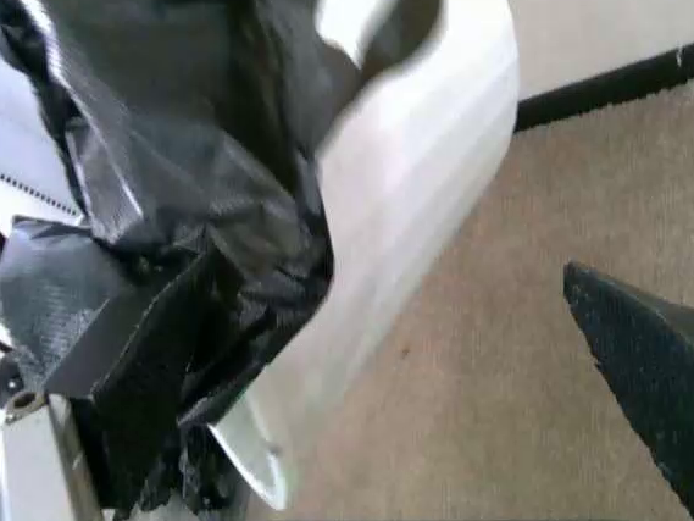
What depth does the camera see the point at (637, 114) at? I need it in inches.
23.5 inches
What depth does the camera see the point at (453, 294) at? I need it in inches.
28.0 inches
What depth does the camera see the point at (437, 414) at? I need it in inches.
26.0 inches
What depth does the camera see the point at (478, 389) at? I need it in inches.
24.8 inches
What depth does the camera see the point at (520, 175) at? I need it in inches.
27.3 inches
